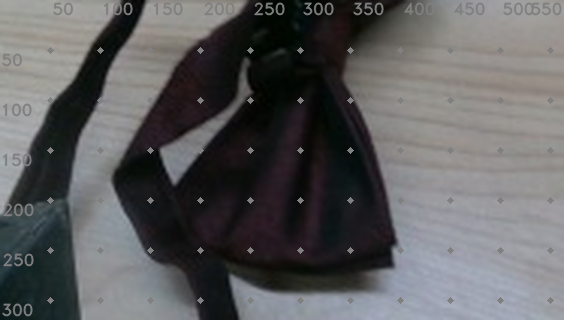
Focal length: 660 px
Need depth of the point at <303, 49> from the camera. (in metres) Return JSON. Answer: {"value_m": 0.160}
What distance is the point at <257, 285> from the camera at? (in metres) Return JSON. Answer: {"value_m": 0.160}
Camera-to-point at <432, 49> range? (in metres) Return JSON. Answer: {"value_m": 0.185}
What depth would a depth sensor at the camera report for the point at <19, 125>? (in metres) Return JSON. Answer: {"value_m": 0.179}
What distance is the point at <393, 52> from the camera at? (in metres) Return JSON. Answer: {"value_m": 0.185}
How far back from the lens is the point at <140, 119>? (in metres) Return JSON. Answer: {"value_m": 0.179}
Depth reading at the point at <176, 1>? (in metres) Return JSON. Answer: {"value_m": 0.193}
